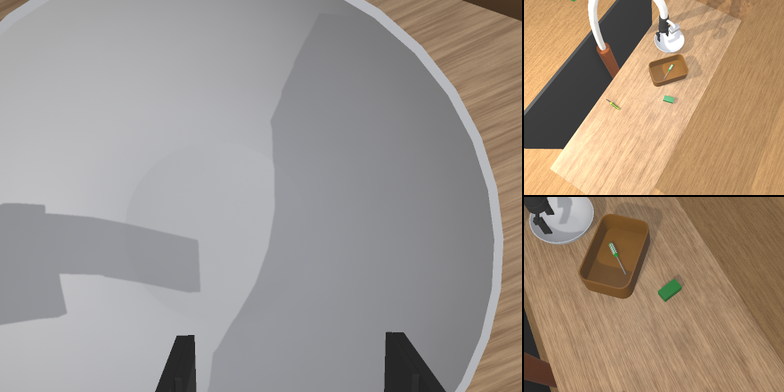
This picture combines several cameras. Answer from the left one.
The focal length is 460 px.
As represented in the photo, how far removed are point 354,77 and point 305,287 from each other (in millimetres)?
92

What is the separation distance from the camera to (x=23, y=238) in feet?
0.599

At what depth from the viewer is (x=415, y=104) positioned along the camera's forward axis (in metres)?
0.157

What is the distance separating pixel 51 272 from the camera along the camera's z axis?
0.190m

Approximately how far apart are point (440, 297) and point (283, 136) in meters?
0.088

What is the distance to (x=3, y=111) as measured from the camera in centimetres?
16.0

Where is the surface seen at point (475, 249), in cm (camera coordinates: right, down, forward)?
(7.3, 1.8, 15.7)

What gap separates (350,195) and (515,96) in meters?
0.084

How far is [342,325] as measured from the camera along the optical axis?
0.197 m

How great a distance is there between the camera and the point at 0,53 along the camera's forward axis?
144 millimetres

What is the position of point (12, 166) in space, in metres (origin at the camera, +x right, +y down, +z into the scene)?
(-0.094, -0.011, 0.173)

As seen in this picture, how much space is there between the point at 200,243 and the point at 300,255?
0.145 feet

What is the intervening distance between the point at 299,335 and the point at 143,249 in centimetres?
7.8

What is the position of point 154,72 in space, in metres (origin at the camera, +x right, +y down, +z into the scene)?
(-0.041, -0.048, 0.178)

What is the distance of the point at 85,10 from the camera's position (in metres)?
0.148

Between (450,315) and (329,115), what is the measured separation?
0.088 meters

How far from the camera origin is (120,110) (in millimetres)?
184

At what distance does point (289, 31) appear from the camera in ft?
0.530
